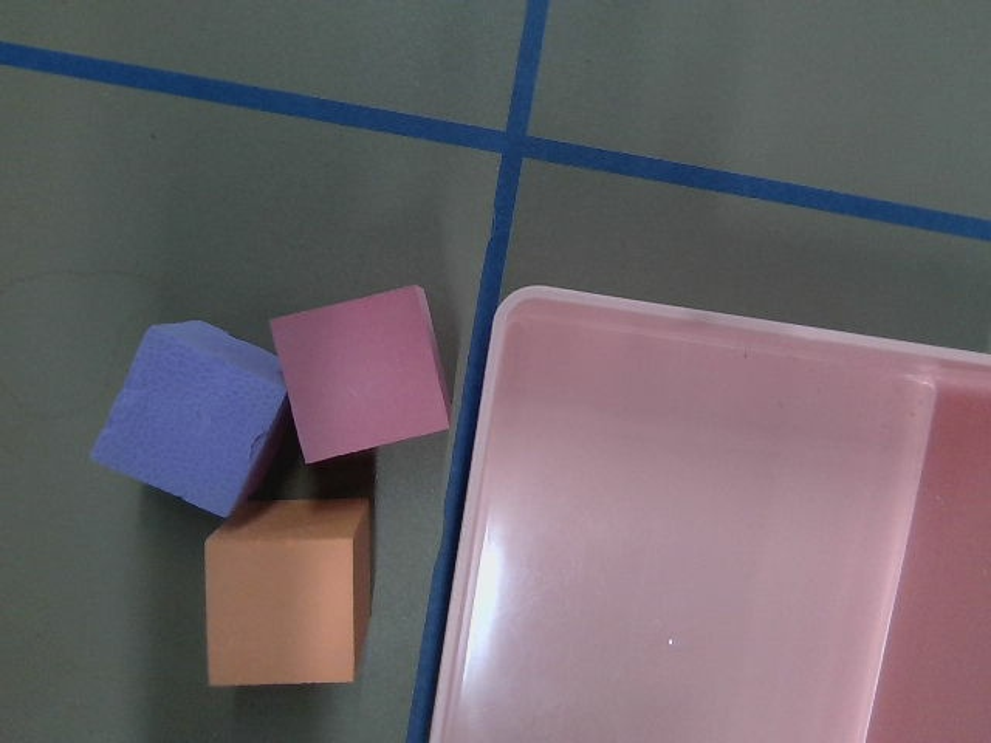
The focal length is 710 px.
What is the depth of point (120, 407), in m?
0.284
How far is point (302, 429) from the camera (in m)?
0.289
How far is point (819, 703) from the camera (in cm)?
37.4
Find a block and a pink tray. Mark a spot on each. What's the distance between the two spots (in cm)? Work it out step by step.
Block: at (287, 561), depth ≈ 29.5 cm
Pink tray: at (728, 530), depth ≈ 36.2 cm
Offset across the image ≈ 20.4 cm
Depth offset = 36.2 − 29.5 = 6.7 cm
Total distance = √(offset across the image² + depth offset²) = √(20.4² + 6.7²) = 21.5 cm
